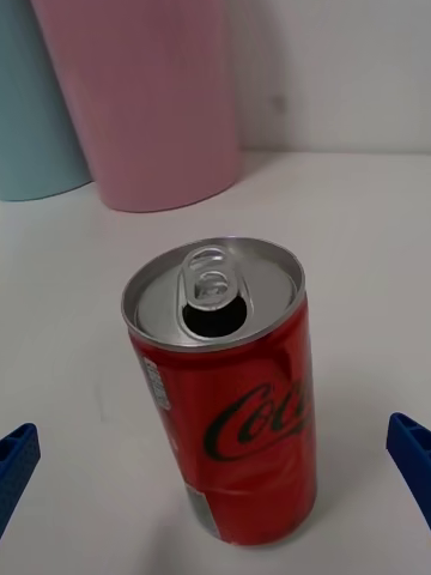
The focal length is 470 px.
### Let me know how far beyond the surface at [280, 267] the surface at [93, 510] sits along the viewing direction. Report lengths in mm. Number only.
54

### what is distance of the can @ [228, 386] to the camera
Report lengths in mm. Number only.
120

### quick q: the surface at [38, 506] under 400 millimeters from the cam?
yes

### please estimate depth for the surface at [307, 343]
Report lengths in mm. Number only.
133

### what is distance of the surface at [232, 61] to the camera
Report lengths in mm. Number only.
480

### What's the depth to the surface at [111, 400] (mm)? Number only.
243

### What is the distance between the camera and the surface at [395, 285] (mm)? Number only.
286

